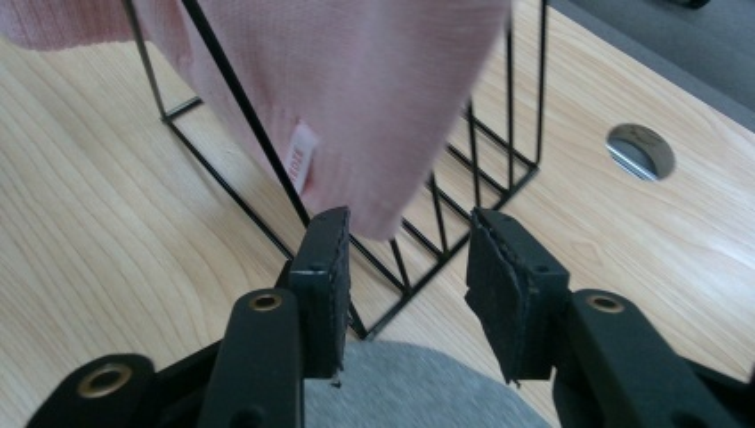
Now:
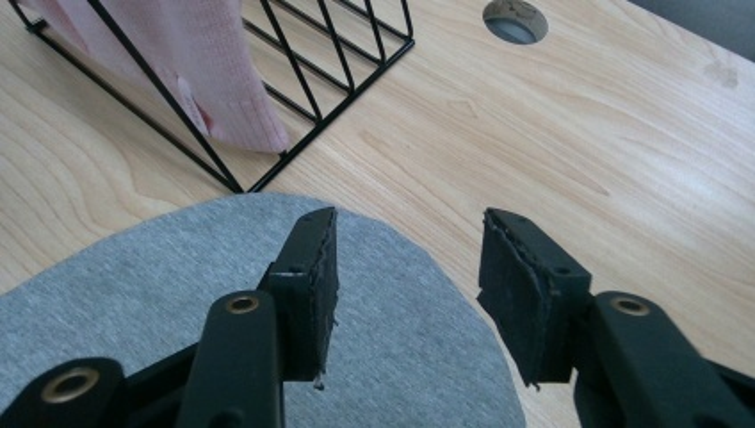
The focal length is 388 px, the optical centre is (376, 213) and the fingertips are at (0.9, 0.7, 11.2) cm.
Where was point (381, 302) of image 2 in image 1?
out of view
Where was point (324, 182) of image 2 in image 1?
[446, 327]
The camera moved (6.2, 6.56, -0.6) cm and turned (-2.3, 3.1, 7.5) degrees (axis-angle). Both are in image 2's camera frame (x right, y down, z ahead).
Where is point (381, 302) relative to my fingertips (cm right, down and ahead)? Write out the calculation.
In image 1: out of view, so can't triangulate
Depth ≈ 18.8 cm
Right of the camera = (x − centre x) × depth / focal length = (381 − 376) × 18.8 / 388 = 0.2 cm
Down from the camera = (y − centre y) × depth / focal length = (302 − 213) × 18.8 / 388 = 4.3 cm
Offset = (right, down, depth) − fingertips = (0.2, 4.3, 18.8) − (0.9, 0.7, 11.2) = (-0.7, 3.6, 7.6) cm
Is that point where the fingertips would close? no
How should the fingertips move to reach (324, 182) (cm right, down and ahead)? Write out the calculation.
In image 1: (446, 327)
Lens distortion: small
With the camera's turn undone = (446, 327) rotated by (2.3, -3.1, -7.5) degrees = (437, 301)
Parallax in y = 301 − 182 = 119 px
Pixels from centre = 301 − 213 = 88 px
Depth = (focal length × move down − pixels from centre × move ahead) / parallax = (388 × 6.56 − 88 × (-0.6)) / 119 = (2545.28 − (-52.8)) / 119 = 2598.08 / 119 = 21.8 cm
Right of the camera = (x − centre x) × depth / focal length = (324 − 376) × 21.8 / 388 = -2.9 cm
Down from the camera = (y − centre y) × depth / focal length = (182 − 213) × 21.8 / 388 = -1.7 cm
Offset = (right, down, depth) − fingertips = (-2.9, -1.7, 21.8) − (0.9, 0.7, 11.2) = (-3.8, -2.4, 10.6) cm
Is that point where the fingertips would close? no
